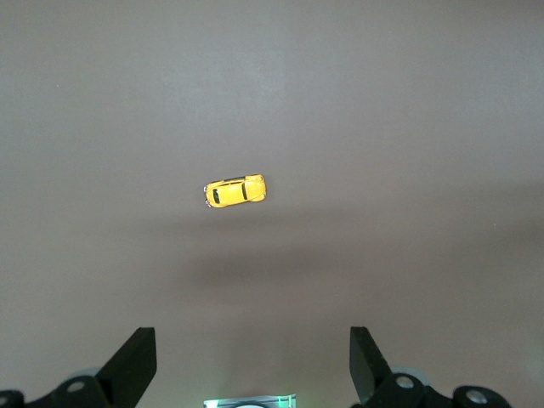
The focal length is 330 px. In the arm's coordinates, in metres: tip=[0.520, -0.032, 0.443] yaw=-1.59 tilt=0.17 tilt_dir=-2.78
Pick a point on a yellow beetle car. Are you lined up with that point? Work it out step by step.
Yellow beetle car: pixel (223, 193)
Going straight down, the gripper lands at: (253, 185)
Error right in the image ~ -0.052 m
Error up in the image ~ -0.011 m
Image right, in the arm's axes = (cos(yaw), sin(yaw)) = (cos(-1.59), sin(-1.59)) = (-0.019, -1.000)
Image up, in the arm's axes = (-sin(yaw), cos(yaw)) = (1.000, -0.019)
Move = error right * image right + error up * image up = -0.052 * (-0.019, -1.000) + (-0.011) * (1.000, -0.019) = (-0.010, 0.052) m
Target = tip + move = (0.520, -0.032) + (-0.010, 0.052) = (0.510, 0.020) m
Distance to move = sqrt((-0.010)**2 + 0.052**2) = 0.053 m
Lined up (within 0.02 m)? 0.053 >= 0.02, so no
